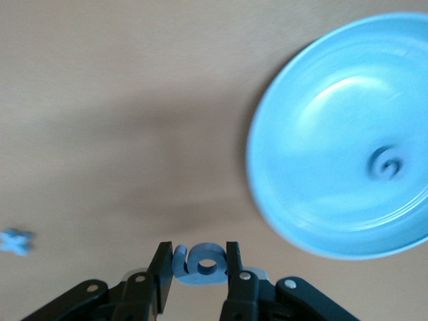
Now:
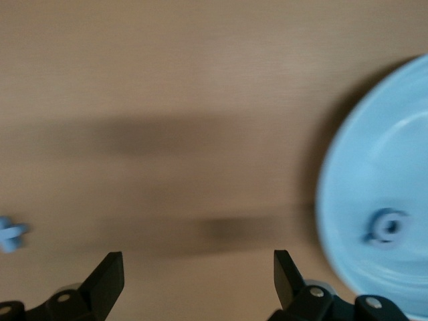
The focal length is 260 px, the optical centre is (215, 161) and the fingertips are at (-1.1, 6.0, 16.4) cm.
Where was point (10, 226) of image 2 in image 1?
[18, 236]
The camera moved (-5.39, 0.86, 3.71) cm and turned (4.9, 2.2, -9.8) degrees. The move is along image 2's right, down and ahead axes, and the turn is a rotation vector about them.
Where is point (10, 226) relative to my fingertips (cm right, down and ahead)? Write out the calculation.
Same point in image 1: (18, 236)
Lens distortion: small
Corrected for the turn = (18, 236) rotated by (-4.9, -2.2, 9.8) degrees = (-16, 226)
Parallax in x = -16 - 10 = -26 px
Pixels from centre = -16 - 215 = -231 px
Depth = (focal length × move right - pixels from centre × move ahead) / parallax = (260 × (-5.39) - (-231) × 3.71) / (-26) = (-1401.4 - (-857.01)) / (-26) = -544.39 / (-26) = 20.9 cm
Right of the camera ≈ -16.7 cm
Down from the camera ≈ 5.3 cm
Offset = (right, down, depth) - fingertips = (-16.7, 5.3, 20.9) - (-1.1, 6.0, 16.4) = (-15.6, -0.7, 4.5) cm
Is that point where the fingertips would close? no
